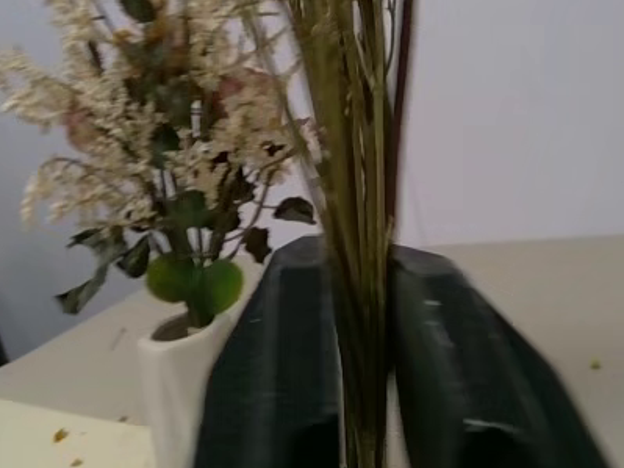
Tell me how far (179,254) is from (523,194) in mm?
492

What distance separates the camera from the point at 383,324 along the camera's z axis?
0.303 feet

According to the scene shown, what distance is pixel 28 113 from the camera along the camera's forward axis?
0.261m

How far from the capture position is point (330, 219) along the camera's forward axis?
86mm

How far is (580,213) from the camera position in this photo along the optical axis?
652 mm

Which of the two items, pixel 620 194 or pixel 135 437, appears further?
pixel 620 194

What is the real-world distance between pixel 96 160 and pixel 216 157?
0.168 feet

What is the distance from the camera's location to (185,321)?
307 millimetres

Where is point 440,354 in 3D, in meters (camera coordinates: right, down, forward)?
(0.014, 0.013, 0.070)

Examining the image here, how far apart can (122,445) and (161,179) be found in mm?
310

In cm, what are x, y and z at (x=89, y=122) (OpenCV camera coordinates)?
(-9.3, -4.7, 25.6)

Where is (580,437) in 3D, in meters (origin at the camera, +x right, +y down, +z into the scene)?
(0.028, 0.021, 0.065)

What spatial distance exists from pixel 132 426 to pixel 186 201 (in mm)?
318

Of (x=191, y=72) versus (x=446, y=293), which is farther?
(x=191, y=72)

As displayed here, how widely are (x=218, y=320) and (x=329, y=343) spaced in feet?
0.780

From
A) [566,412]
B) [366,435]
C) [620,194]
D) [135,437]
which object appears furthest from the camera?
[620,194]

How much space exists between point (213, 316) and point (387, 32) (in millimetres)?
236

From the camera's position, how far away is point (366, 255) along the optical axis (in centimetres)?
8.7

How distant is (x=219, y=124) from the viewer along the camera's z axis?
0.263 m

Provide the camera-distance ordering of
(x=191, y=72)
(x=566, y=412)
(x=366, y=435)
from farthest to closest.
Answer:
1. (x=191, y=72)
2. (x=366, y=435)
3. (x=566, y=412)

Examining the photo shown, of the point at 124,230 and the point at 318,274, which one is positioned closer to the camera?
the point at 318,274

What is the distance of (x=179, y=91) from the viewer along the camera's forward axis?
25.6cm

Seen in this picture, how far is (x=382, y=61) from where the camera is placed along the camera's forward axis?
0.277 feet
